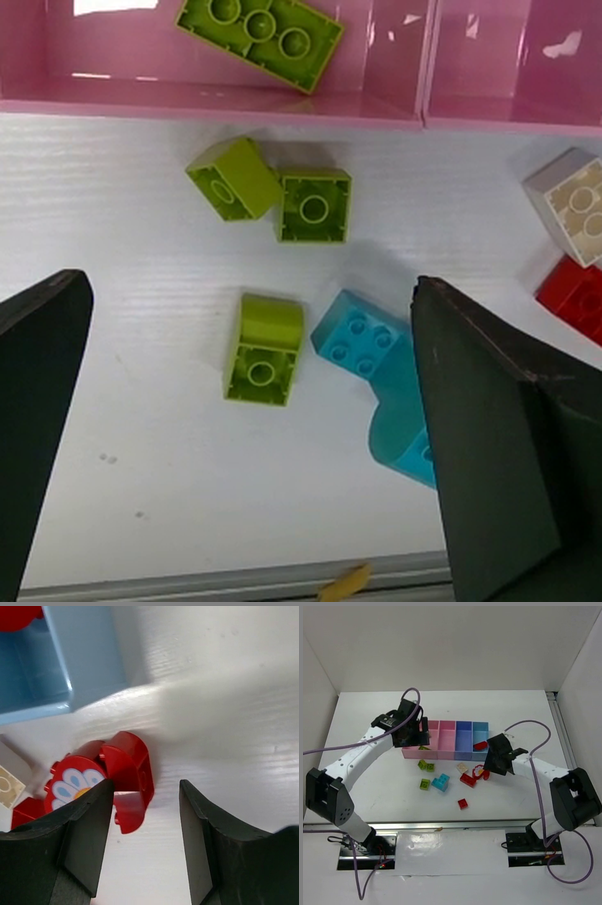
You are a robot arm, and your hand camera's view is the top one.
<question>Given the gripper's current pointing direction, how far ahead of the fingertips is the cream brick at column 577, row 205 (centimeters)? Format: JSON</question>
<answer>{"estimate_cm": 11.8}</answer>
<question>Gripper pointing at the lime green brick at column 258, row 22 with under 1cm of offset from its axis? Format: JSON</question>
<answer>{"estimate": false}</answer>
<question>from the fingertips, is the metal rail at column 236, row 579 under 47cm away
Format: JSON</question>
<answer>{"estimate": true}</answer>
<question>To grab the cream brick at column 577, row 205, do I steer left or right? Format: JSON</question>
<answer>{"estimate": "right"}</answer>
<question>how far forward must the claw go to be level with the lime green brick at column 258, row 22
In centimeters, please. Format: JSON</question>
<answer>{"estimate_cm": 15.1}</answer>
